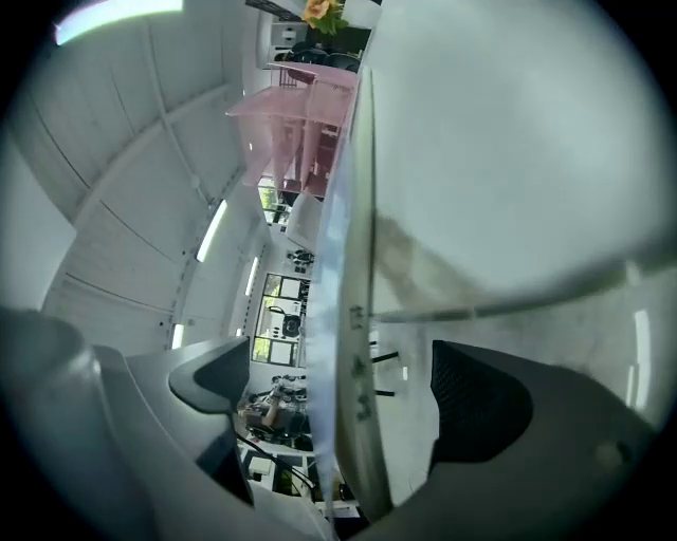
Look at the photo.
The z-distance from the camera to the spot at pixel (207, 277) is 276 cm.
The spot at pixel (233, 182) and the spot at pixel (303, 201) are 342 cm apart.
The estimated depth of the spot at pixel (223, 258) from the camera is 330 cm.
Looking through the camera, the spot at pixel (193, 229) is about 212 cm away.
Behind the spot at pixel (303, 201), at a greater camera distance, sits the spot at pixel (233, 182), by 218 cm.
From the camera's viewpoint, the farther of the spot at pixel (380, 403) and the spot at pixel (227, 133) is the spot at pixel (227, 133).
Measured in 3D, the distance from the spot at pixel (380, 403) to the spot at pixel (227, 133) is 473 cm.
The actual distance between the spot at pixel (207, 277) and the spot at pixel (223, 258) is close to 69 cm.
